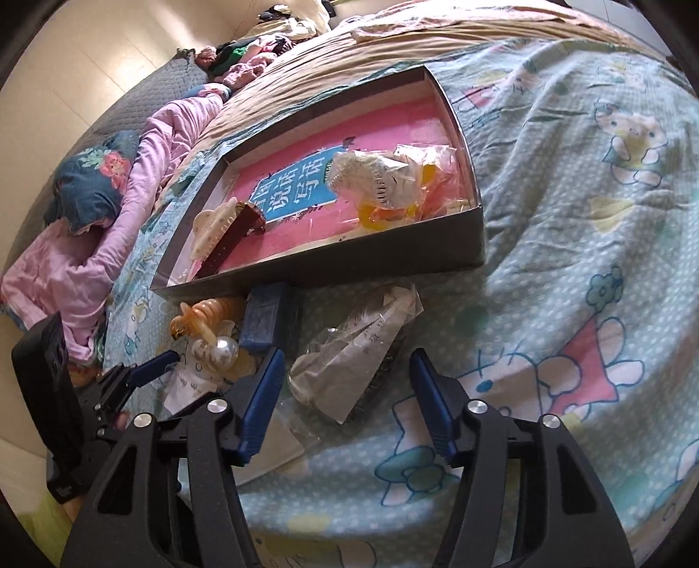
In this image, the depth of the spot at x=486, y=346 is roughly 10.8 centimeters.
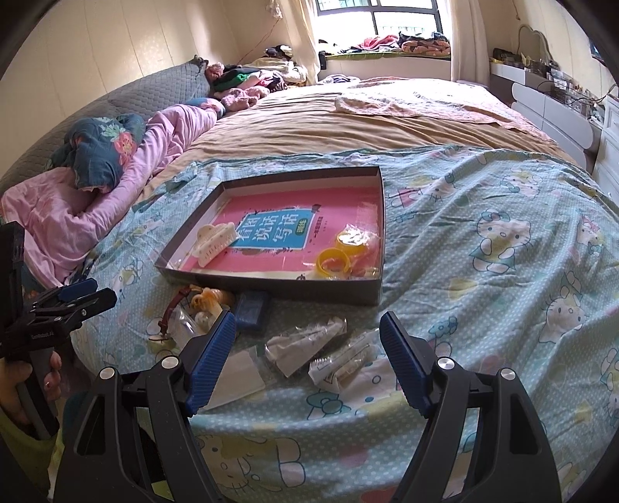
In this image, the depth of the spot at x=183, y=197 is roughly 53.4 centimeters.
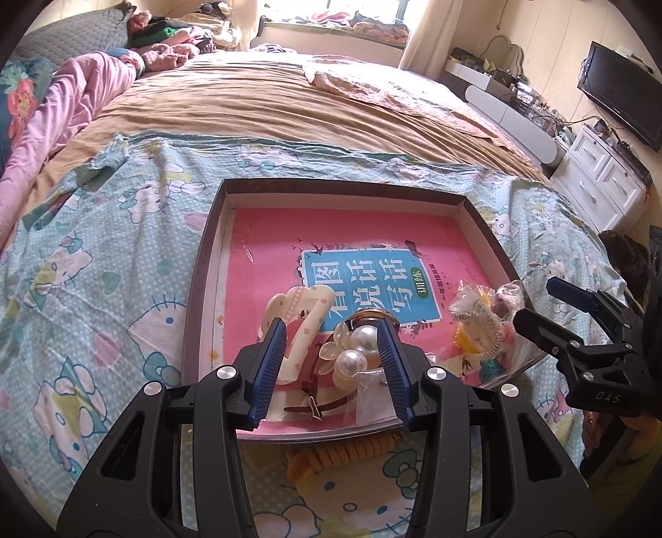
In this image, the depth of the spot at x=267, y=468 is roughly 12.1 centimeters.
